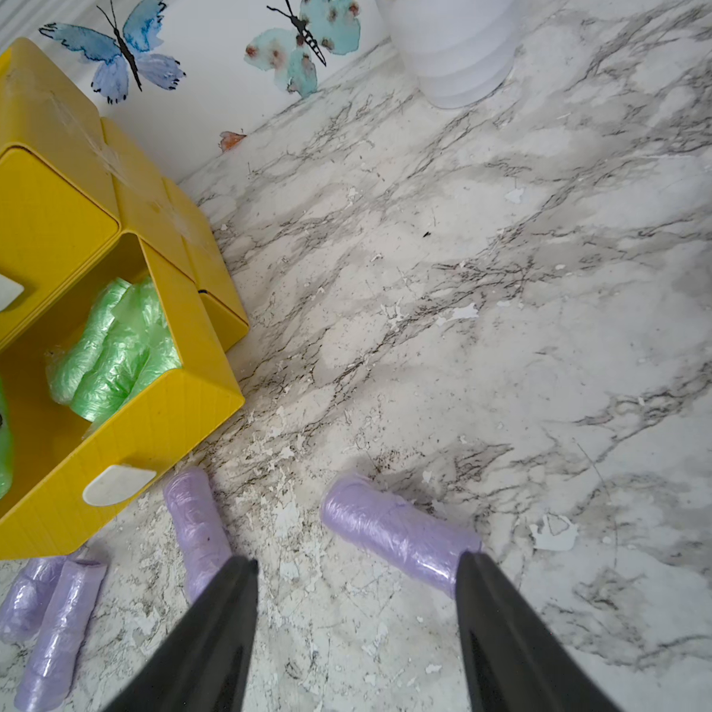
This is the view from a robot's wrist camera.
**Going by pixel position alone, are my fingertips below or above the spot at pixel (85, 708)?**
Above.

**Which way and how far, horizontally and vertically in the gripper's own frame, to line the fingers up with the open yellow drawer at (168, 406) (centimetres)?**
Left by 11.0 cm, then down by 4.9 cm.

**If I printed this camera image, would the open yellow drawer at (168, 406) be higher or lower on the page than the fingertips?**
Higher.

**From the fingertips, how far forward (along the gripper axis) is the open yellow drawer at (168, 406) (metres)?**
About 0.142 m.

